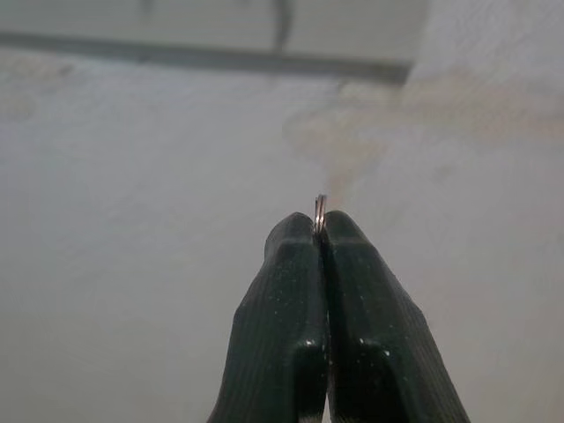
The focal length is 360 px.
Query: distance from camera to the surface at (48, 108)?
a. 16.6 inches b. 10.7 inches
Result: b
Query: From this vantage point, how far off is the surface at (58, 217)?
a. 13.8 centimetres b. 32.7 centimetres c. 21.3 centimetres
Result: b
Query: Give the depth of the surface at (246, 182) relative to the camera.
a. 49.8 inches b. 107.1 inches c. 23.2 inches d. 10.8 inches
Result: d
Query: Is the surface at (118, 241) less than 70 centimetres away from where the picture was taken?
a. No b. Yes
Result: b
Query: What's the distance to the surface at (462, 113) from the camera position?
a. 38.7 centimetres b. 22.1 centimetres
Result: b
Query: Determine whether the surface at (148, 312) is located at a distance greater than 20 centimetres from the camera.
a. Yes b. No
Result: a
